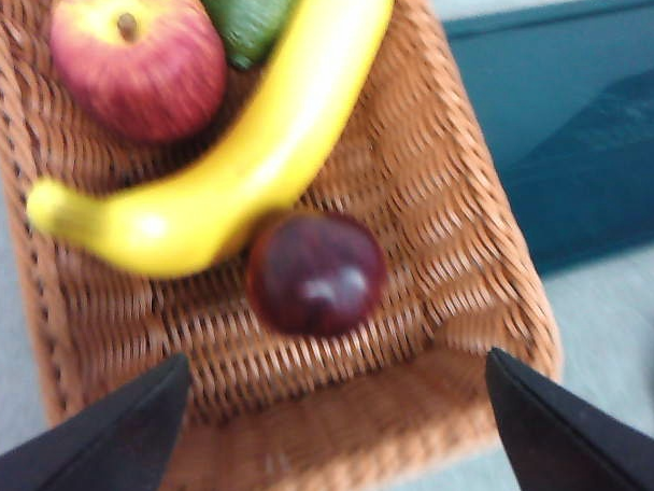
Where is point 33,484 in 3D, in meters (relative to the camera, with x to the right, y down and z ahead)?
(-0.042, 0.035, 0.072)

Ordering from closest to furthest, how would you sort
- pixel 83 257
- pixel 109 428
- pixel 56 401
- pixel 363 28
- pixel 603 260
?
pixel 109 428
pixel 56 401
pixel 83 257
pixel 363 28
pixel 603 260

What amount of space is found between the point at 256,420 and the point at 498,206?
14.4 cm

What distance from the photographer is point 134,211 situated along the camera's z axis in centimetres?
18.3

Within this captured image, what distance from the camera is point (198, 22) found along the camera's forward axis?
204 mm

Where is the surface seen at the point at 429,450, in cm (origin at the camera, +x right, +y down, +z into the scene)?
(3.9, 7.8, 18.4)

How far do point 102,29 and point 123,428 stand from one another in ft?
0.549

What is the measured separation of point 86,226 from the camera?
0.170 metres

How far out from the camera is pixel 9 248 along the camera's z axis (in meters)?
0.244

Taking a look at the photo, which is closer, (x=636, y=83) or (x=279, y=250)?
(x=279, y=250)

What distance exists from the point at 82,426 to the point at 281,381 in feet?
0.507

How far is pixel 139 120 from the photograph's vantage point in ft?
0.672

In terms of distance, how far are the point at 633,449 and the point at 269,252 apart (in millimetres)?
144

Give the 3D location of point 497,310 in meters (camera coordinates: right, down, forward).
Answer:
(0.075, 0.029, 0.214)

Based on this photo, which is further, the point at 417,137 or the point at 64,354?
the point at 417,137

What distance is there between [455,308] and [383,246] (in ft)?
0.163

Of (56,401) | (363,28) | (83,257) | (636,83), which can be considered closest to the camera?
(56,401)

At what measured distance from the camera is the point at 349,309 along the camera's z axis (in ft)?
0.620

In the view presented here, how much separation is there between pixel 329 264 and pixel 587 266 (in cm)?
17.3

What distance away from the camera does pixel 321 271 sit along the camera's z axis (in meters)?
0.189

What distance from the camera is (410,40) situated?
9.20 inches

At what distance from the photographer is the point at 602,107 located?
0.300 metres

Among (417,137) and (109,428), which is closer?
(109,428)
